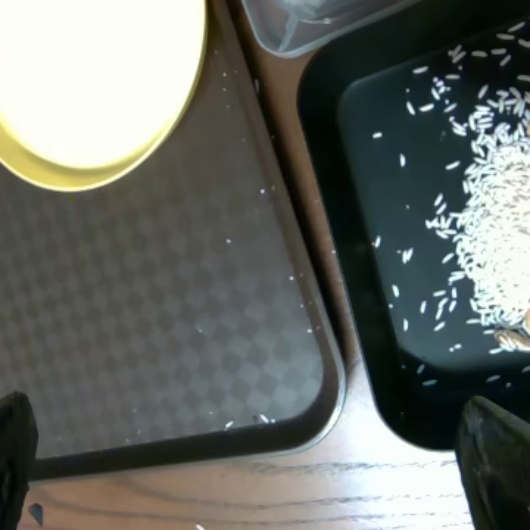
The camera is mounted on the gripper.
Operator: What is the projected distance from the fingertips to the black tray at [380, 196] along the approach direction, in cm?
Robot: ~16.3 cm
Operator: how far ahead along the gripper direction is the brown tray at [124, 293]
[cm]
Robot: ~20.2 cm
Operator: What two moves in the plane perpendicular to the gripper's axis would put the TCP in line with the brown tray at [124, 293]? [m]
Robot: Left: 0.076 m / down: 0.076 m
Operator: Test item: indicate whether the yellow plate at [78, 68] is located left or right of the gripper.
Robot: Left
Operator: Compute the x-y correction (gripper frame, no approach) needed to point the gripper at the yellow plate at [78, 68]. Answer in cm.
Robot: Left: 10.3 cm / up: 5.8 cm
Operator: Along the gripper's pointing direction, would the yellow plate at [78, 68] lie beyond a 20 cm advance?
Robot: Yes
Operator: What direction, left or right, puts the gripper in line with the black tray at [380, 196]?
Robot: Right
